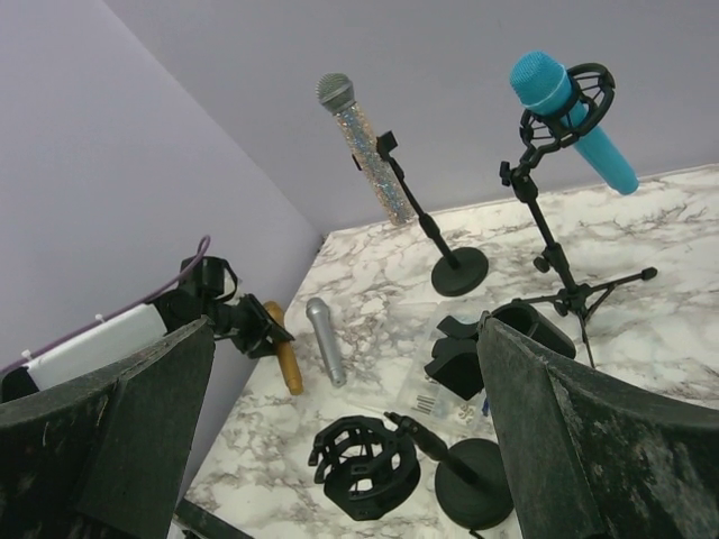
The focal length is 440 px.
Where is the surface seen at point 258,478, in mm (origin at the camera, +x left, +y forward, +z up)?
(183, 773, -365)

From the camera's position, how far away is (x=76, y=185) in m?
0.796

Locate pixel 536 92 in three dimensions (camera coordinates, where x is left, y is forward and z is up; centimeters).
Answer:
(-16.9, 42.5, 17.4)

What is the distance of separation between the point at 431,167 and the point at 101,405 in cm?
87.7

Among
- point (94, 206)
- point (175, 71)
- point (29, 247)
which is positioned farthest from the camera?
point (175, 71)

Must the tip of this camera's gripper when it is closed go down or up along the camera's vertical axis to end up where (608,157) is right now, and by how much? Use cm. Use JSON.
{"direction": "up", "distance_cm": 14.9}

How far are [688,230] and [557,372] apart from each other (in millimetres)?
678

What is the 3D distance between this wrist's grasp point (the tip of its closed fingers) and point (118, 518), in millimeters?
80

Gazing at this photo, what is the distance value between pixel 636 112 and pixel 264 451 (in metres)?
0.843

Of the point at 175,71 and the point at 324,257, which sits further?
the point at 324,257

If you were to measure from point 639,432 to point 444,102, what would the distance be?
79.0cm

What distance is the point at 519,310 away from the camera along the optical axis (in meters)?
0.283

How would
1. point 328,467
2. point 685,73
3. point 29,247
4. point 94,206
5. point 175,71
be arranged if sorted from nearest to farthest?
point 328,467, point 685,73, point 29,247, point 94,206, point 175,71

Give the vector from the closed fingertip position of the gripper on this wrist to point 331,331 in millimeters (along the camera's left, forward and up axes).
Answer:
(56, 745, -101)

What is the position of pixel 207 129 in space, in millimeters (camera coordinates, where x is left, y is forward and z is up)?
(356, 1006, 326)

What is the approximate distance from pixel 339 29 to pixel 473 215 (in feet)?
1.417

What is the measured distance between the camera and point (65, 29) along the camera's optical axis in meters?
0.805

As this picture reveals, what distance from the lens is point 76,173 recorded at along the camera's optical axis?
798 mm

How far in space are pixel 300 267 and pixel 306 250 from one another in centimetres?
5.3

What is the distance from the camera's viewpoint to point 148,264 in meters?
0.882

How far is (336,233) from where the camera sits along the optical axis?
118.1 cm

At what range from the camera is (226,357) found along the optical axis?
3.223 ft

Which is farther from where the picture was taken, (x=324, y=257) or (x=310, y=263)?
(x=310, y=263)

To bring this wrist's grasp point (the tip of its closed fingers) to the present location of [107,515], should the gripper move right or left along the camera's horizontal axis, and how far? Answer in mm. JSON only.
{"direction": "left", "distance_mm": 45}

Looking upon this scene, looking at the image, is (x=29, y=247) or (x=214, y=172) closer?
(x=29, y=247)

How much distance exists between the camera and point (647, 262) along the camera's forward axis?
626 millimetres

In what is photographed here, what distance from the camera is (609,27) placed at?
1.933 feet
